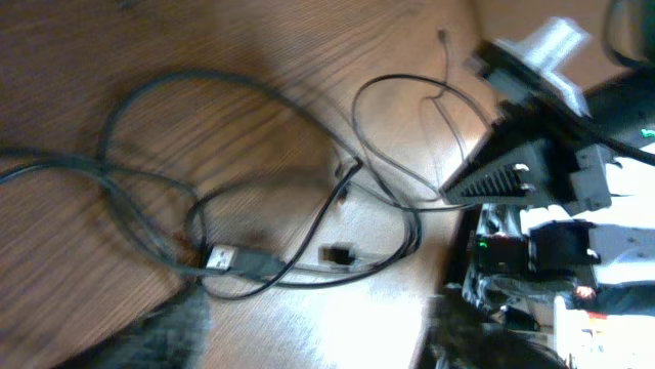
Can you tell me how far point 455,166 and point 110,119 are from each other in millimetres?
492

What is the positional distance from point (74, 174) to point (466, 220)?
0.53 metres

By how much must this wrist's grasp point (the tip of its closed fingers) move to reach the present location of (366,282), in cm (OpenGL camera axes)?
(3.7, -5.8, -21.8)

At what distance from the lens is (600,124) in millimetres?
231

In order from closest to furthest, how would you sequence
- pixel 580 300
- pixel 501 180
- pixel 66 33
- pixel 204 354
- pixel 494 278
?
pixel 66 33 → pixel 204 354 → pixel 501 180 → pixel 580 300 → pixel 494 278

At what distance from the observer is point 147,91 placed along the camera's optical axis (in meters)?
0.17

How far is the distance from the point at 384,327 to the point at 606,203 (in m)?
0.21

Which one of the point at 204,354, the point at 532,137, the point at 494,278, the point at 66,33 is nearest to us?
the point at 66,33

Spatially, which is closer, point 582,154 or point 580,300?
point 582,154

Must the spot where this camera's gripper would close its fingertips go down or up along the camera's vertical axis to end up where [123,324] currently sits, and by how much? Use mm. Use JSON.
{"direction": "down", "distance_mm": 31}

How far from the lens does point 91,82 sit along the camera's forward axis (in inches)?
6.00

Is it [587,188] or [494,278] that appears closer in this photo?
[587,188]

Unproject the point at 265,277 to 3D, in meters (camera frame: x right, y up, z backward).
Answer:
(-0.042, -0.061, -0.221)

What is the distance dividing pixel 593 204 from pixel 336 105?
21.1cm

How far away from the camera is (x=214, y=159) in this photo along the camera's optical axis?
0.20 metres

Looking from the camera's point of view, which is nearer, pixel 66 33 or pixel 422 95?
pixel 66 33

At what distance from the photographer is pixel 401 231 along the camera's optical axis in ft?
1.23

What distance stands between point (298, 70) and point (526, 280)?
403mm

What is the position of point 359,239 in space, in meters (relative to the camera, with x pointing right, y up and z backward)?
(0.029, -0.050, -0.310)

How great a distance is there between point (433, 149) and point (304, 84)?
26.5 cm

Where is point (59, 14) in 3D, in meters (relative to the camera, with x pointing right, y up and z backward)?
(-0.119, 0.075, -0.145)

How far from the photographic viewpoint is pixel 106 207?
0.501ft

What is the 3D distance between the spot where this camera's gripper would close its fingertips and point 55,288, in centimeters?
11.9

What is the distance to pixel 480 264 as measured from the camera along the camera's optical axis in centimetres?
48.1

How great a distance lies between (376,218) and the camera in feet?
1.10

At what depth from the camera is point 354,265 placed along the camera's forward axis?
30.1 cm

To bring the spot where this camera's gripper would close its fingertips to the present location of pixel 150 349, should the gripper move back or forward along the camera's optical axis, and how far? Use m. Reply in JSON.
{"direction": "back", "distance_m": 0.028}
